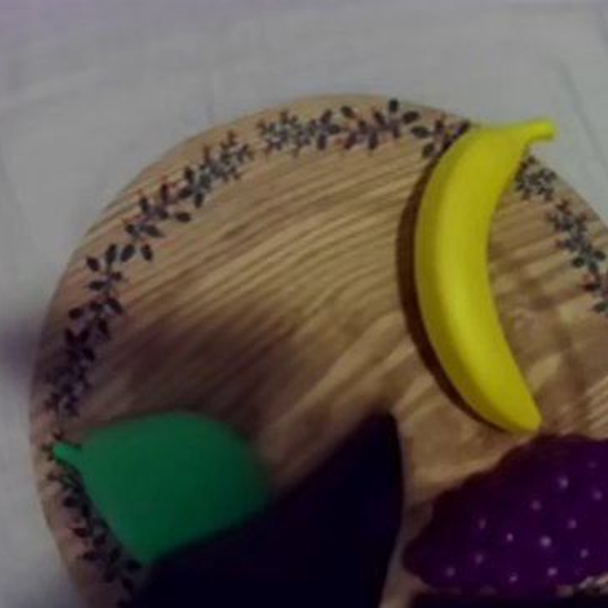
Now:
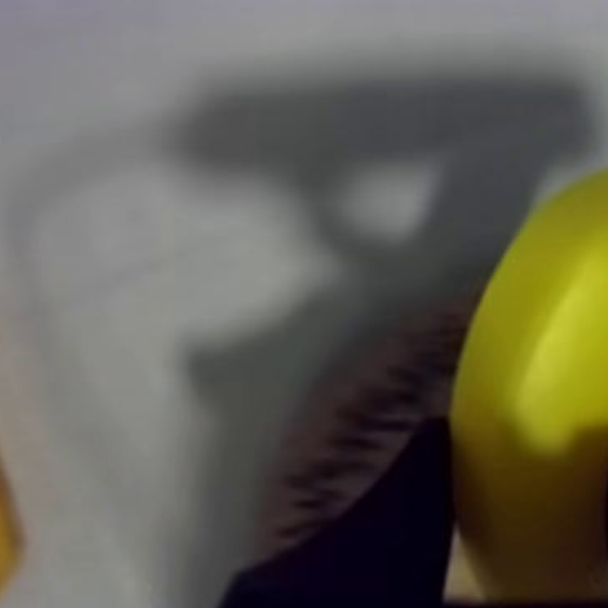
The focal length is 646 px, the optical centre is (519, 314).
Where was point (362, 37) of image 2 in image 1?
out of view
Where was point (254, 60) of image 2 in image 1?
out of view
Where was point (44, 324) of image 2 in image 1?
out of view
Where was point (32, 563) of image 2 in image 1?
out of view
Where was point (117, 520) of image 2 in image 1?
out of view
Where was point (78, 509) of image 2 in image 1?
out of view
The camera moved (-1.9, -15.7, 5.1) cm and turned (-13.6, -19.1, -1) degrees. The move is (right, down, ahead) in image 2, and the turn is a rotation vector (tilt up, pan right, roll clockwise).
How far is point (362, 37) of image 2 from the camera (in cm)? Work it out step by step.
In image 1: out of view, so can't triangulate
Estimated depth ≈ 22.2 cm
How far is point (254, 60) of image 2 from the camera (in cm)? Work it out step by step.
In image 1: out of view, so can't triangulate
Estimated depth ≈ 22.0 cm
